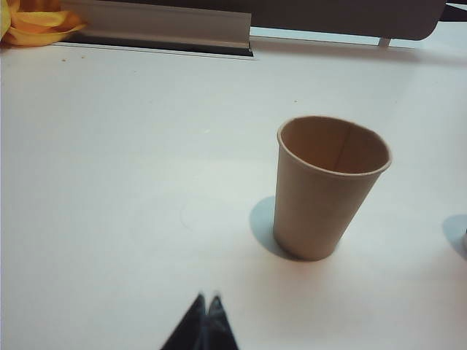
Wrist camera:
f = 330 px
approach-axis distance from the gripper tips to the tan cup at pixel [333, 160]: 17.1 cm
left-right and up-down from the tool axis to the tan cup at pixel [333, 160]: 8.1 cm to the right, 3.6 cm down
